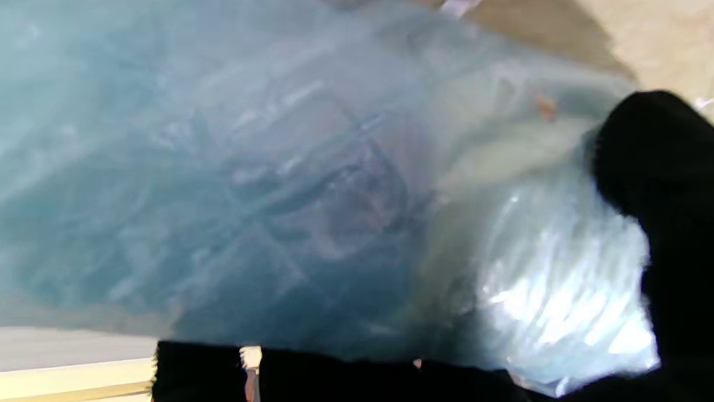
**Question:** Given the spot at (72, 369) and the spot at (539, 6), return the one farther from the camera.
**Answer:** The spot at (72, 369)

**Question:** Measure the spot at (25, 396) to the spot at (539, 6), straight line.
**Answer:** 40.2cm

**Question:** Length of the straight line joining the spot at (92, 347) and the spot at (129, 361)?
**Answer:** 3.1cm

**Question:** Depth estimate for the spot at (101, 379), please.
**Answer:** 33.1cm

**Question:** If I drew a straight line from the spot at (101, 379) to the spot at (16, 335), how long would it be?
**Answer:** 7.0cm

**Question:** More than 20cm between the camera and the spot at (25, 396)? True or false?
**Answer:** True

**Question:** How far from the camera would you say the spot at (129, 361) is?
**Answer:** 34.6cm

